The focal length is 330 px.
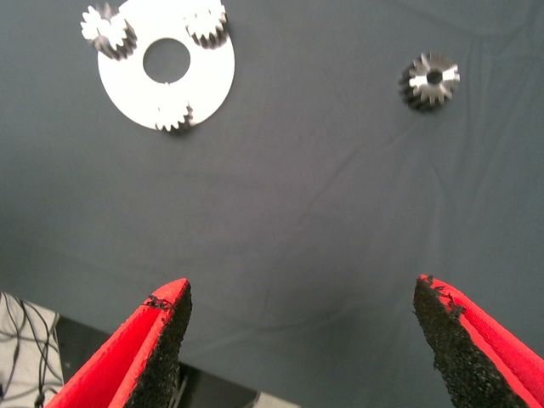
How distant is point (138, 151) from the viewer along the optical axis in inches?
13.37

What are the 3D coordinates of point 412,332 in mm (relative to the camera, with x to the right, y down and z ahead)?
(152, 149, 363)

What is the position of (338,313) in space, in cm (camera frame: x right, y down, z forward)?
(6.8, 12.6, 36.0)

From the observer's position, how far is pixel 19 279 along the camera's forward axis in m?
0.337

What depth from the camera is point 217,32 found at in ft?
1.075

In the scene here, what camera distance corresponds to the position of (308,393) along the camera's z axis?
0.361m

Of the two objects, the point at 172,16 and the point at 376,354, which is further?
the point at 376,354

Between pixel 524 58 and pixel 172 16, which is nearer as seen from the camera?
pixel 172 16

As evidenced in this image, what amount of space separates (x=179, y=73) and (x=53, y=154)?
0.155 meters

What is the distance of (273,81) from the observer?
345mm

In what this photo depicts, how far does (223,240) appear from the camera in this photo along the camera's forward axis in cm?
35.0

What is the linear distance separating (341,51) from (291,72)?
0.059 metres

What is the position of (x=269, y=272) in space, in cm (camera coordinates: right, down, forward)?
(-0.8, 7.9, 35.4)

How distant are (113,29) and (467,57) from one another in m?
0.371

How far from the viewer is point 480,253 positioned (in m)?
0.360

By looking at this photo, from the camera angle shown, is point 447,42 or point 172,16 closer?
point 172,16

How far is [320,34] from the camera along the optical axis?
1.138 feet

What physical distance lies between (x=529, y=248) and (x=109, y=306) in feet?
1.527

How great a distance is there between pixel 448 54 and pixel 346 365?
0.362 meters

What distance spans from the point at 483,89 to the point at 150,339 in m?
0.413

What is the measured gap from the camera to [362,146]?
1.158ft
